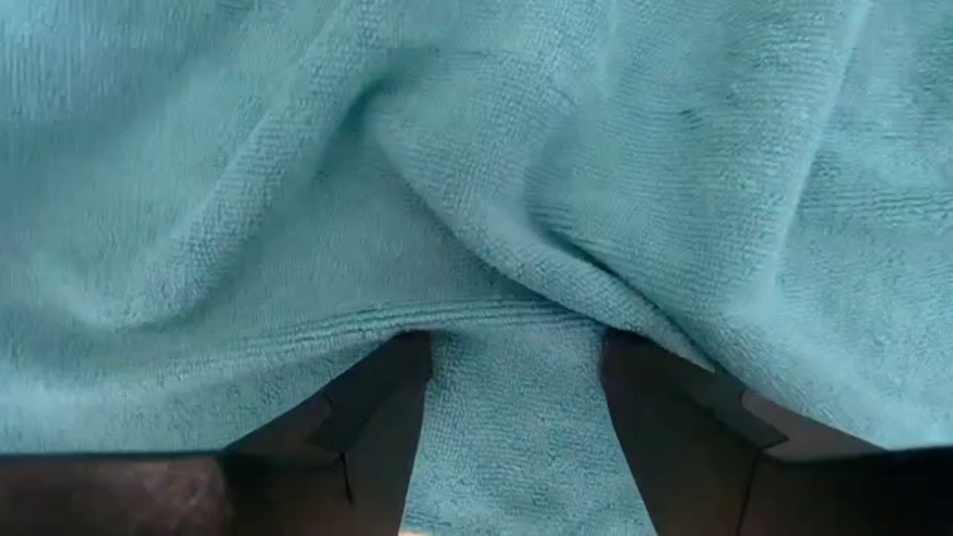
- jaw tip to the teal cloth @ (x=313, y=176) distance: 5.8 centimetres
